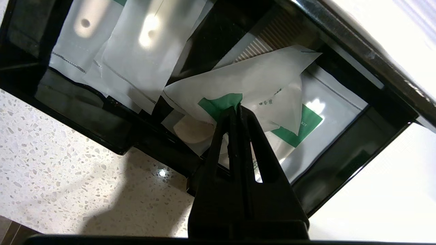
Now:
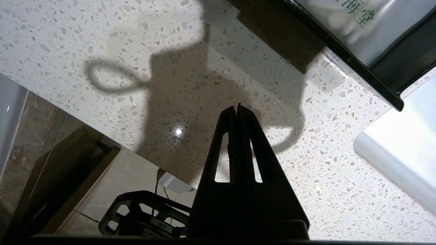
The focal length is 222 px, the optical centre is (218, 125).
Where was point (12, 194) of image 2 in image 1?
out of view
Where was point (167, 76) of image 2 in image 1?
[125, 200]
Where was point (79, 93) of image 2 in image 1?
[48, 215]
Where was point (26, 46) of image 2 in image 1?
[0, 184]
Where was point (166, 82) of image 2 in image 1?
[124, 204]
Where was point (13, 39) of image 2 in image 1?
out of view
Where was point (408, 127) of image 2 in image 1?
[327, 224]
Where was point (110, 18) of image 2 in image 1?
[74, 162]
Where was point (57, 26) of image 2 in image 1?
[29, 169]
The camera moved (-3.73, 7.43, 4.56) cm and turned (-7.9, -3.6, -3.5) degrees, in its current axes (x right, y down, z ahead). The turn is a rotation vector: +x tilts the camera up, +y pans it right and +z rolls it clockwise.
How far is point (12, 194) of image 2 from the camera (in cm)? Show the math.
Same point in image 1: out of view, so can't triangulate
Depth by eye ≈ 62.9 cm
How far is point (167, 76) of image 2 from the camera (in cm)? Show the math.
Same point in image 1: (125, 200)
Lens distortion: small
Corrected for the turn = (125, 200) rotated by (7.9, 3.6, 3.5) degrees = (141, 161)
Parallax in y = 161 - 76 = 85 px
Pixels from centre = 161 - 125 = 36 px
Depth = (focal length * move down - pixels from centre * move ahead) / parallax = (222 * 7.43 - 36 * 4.56) / 85 = (1649.46 - 164.16) / 85 = 1485.3 / 85 = 17.5 cm
